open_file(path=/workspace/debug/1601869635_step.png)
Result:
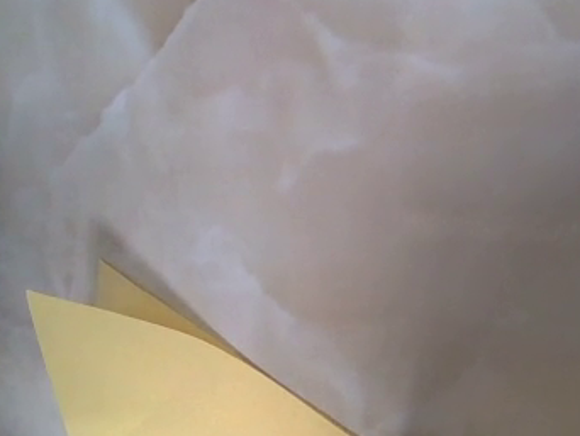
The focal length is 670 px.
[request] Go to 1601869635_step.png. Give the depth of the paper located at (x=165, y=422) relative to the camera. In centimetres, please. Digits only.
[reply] 13.6
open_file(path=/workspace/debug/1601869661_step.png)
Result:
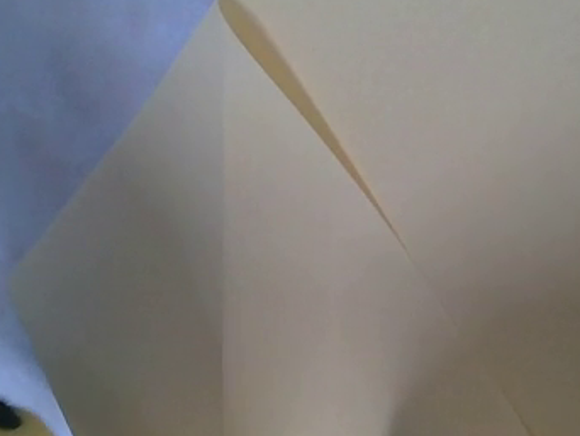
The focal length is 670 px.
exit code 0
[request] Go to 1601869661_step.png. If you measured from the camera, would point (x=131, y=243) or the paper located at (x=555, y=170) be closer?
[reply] paper located at (x=555, y=170)
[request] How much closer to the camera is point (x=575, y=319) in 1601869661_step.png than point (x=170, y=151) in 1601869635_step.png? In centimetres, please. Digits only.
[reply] 5.7
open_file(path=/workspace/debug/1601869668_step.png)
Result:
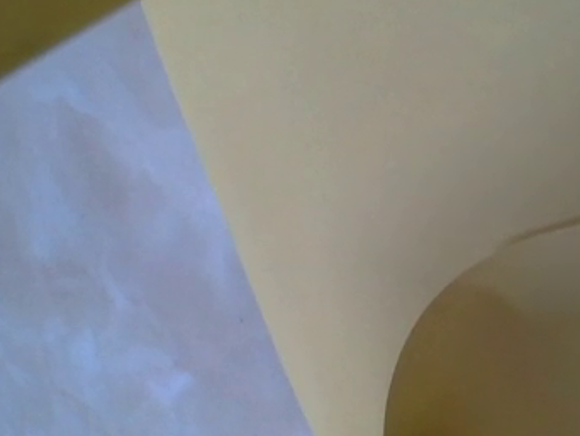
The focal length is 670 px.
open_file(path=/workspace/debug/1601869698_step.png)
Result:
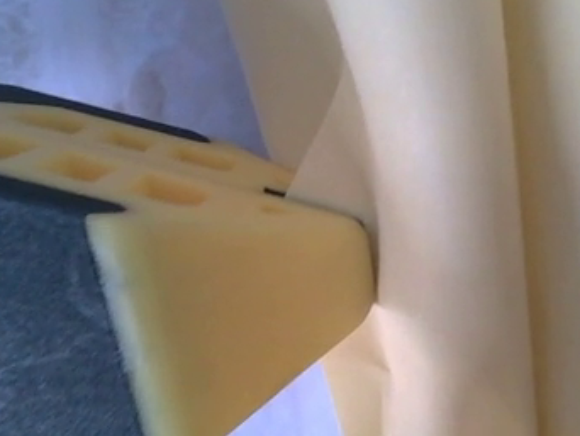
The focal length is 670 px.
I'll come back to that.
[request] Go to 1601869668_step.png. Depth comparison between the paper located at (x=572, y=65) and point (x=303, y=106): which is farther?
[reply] point (x=303, y=106)
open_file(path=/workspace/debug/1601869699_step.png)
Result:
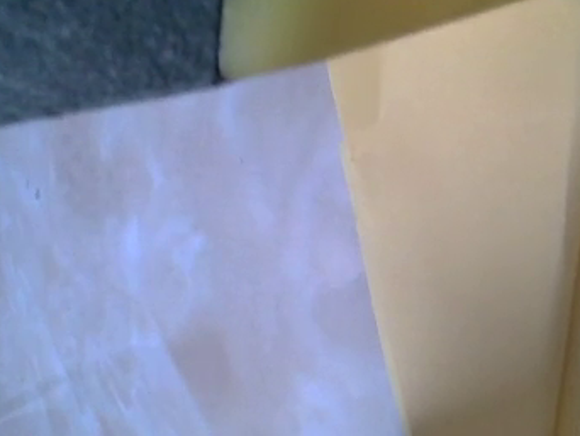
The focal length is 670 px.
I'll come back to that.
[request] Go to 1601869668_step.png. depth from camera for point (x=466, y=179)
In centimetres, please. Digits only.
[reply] 7.4
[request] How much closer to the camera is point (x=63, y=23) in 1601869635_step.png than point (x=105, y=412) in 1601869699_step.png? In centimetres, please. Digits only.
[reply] 4.1
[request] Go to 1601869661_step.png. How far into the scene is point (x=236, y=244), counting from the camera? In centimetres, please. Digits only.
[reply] 10.9
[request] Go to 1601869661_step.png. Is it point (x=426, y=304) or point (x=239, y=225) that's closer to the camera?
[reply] point (x=426, y=304)
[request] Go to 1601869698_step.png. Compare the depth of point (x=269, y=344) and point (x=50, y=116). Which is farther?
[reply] point (x=50, y=116)
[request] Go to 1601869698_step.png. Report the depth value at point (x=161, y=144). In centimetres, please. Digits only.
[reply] 11.2
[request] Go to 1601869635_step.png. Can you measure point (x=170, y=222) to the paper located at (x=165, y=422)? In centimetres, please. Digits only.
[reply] 4.0
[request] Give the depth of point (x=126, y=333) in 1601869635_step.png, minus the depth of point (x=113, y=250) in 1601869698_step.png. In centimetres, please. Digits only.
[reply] 7.0
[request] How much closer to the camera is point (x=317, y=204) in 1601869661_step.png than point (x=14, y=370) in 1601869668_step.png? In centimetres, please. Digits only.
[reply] 8.2
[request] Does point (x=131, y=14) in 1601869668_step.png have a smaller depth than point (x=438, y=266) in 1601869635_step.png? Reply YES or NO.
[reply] NO.
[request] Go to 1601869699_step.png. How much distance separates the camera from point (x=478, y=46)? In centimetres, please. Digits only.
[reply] 7.5
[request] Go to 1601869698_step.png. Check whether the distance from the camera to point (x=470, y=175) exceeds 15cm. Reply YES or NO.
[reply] NO.
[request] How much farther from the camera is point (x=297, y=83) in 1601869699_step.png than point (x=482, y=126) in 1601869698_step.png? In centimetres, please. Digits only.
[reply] 3.1
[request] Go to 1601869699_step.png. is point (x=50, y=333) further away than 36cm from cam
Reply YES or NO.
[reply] NO.
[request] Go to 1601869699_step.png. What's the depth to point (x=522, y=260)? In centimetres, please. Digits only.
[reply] 7.3
